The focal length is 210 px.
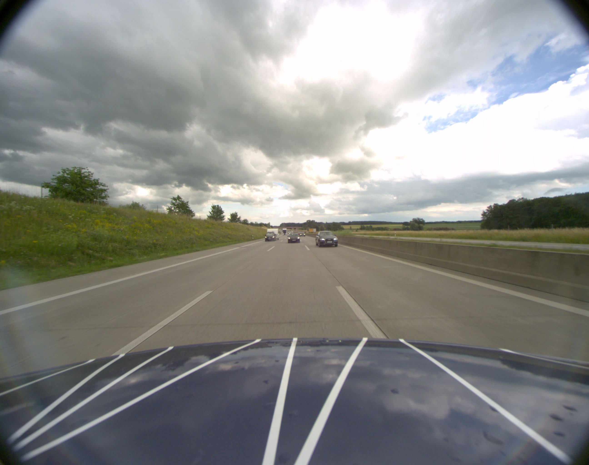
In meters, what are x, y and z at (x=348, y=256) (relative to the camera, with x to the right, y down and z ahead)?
(3.34, 1.36, 13.04)

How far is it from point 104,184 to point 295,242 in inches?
1054

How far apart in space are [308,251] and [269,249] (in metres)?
4.54

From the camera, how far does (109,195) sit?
2686 centimetres

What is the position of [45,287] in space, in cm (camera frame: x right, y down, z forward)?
(-854, 181, 707)

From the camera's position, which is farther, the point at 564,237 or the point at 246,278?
the point at 564,237

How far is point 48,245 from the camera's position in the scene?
11.2 metres

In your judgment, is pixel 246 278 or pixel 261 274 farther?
pixel 261 274

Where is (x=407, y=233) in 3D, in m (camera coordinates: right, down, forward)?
(27.37, -0.23, 50.77)

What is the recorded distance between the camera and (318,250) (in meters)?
17.7

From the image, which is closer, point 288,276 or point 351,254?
point 288,276

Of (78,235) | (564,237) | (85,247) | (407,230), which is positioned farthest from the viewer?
(407,230)

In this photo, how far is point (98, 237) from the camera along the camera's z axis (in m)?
15.1

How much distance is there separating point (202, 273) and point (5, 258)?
9.88m

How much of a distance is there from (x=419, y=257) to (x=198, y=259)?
12.8 metres

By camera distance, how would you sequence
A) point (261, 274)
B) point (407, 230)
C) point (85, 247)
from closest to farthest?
point (261, 274) → point (85, 247) → point (407, 230)

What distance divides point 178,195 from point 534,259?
56403 mm

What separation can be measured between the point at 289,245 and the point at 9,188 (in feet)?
76.6

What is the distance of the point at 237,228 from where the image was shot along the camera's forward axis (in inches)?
2446

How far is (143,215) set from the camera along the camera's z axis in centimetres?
2756

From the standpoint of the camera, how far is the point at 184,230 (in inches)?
1196

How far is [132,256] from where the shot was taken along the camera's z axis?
52.1 feet

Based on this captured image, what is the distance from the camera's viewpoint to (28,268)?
9.81m
